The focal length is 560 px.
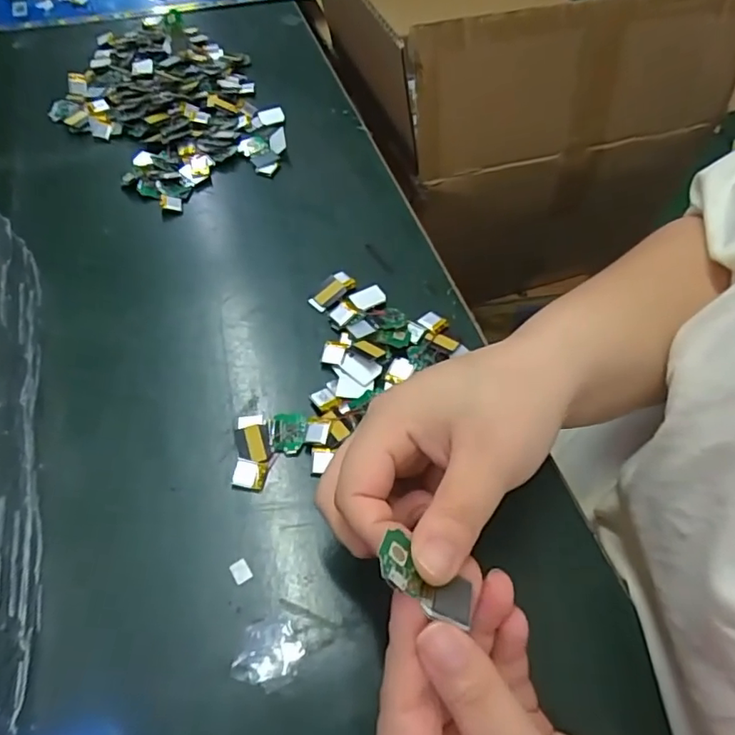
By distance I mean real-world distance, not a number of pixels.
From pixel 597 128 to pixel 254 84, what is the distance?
342 mm

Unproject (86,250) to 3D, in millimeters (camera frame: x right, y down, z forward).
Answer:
(-207, -86, 402)

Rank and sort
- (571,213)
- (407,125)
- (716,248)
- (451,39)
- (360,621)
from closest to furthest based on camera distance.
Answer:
(360,621)
(716,248)
(451,39)
(407,125)
(571,213)

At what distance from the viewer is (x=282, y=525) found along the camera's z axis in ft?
0.990

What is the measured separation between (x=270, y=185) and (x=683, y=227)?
0.302 m

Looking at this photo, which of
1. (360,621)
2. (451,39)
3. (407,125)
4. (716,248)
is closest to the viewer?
(360,621)

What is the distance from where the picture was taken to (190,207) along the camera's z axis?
431mm

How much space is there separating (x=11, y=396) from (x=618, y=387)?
1.034 ft

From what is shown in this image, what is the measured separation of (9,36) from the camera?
0.562m

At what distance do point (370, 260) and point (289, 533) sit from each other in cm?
20.3

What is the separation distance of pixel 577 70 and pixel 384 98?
17.8 centimetres

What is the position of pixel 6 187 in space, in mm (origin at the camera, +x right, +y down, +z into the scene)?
(-289, -144, 432)

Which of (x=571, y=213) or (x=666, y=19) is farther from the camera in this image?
(x=571, y=213)

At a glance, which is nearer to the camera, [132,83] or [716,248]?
[716,248]

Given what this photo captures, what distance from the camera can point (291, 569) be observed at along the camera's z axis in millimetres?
290

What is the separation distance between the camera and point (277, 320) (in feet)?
1.231

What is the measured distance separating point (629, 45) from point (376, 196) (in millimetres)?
284

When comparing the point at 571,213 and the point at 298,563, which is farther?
the point at 571,213

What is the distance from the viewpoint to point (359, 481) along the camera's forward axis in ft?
0.754

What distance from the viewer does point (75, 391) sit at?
0.335 m

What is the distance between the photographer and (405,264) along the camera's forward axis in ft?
1.351

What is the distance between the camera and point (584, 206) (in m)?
0.642

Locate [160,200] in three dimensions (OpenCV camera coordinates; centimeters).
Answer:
(-16.2, -13.0, 42.6)
